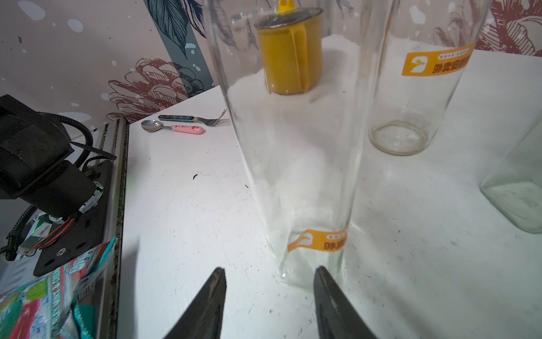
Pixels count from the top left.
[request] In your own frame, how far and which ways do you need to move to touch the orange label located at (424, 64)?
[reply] 13.8 cm right, 8.9 cm up and 13.0 cm forward
